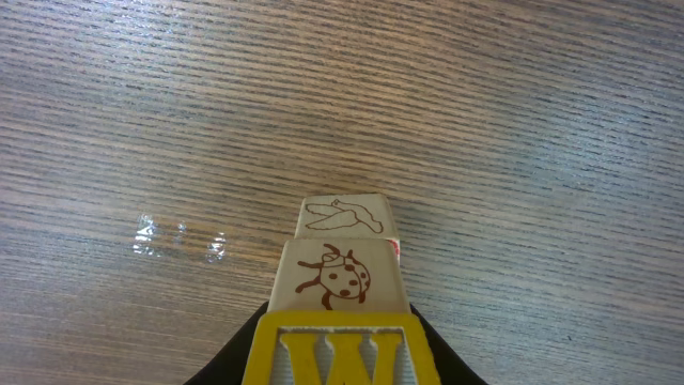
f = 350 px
how far till the fingertips are even with the bird cube at pixel column 344, row 215
Give it in cm.
2 cm along the approach axis.
From the hand camera, give the ladybird cube at pixel column 341, row 283's vertical offset from the gripper centerline. Give it in cm.
Estimate: 2 cm up.
Distance of the ladybird cube at pixel column 341, row 283 from the lens, in cm?
Maybe 8 cm.
Shift needed to aim at the bird cube at pixel column 344, row 215, excluding any forward motion, in cm?
Adjust 0 cm right and 2 cm up.
The tower at pixel column 342, row 257 within 5 cm of the fingers' ends? True or false?
true
